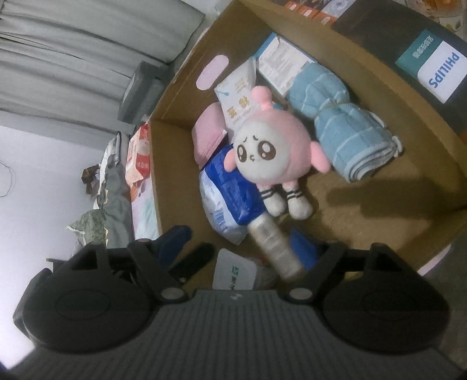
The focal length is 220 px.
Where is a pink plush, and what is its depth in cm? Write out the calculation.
Pixel: (274, 150)
Edge pixels: (252, 182), (305, 127)
Size in the image = √((305 - 252)² + (182 - 127)²) = 76 px
Real size ≈ 8.3 cm
Distance = focal length × real size / size in the image = 220 × 8.3 / 76 = 24.0 cm
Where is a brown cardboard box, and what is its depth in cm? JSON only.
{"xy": [411, 206], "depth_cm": 16.1}
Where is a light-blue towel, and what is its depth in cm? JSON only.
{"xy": [357, 143], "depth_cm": 17.3}
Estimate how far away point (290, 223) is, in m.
0.264
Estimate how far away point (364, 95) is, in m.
0.169
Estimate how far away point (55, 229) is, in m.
2.032
